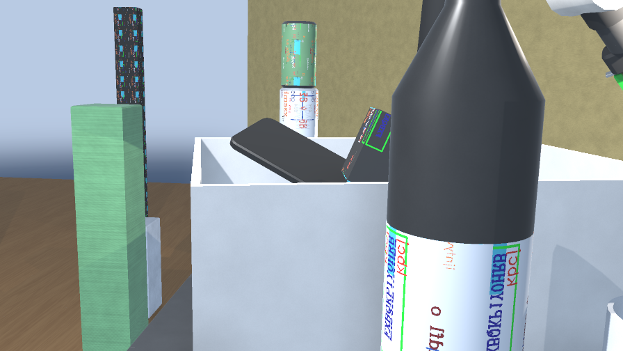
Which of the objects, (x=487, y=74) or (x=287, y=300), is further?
(x=287, y=300)

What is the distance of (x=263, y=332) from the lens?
0.408m

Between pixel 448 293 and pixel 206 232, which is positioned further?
pixel 206 232

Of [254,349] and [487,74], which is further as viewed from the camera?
[254,349]

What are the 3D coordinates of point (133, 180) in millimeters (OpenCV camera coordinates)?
(-522, 13, 1694)

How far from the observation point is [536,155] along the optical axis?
1.056ft

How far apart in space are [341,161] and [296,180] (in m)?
0.068

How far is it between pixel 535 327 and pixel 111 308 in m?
1.485

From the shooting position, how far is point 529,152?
31.5 cm

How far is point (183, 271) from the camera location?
2.879 meters

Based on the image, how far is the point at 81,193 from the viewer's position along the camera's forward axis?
1643 millimetres

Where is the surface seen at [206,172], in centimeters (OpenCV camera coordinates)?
(-12.3, -0.4, 67.4)

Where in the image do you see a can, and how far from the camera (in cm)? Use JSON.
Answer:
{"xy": [300, 110], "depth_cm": 107.6}

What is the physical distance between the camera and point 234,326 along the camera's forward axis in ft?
1.323

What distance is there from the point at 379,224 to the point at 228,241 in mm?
107

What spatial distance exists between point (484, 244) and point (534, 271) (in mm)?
151

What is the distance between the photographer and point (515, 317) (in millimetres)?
331

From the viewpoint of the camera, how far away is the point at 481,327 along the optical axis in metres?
0.323
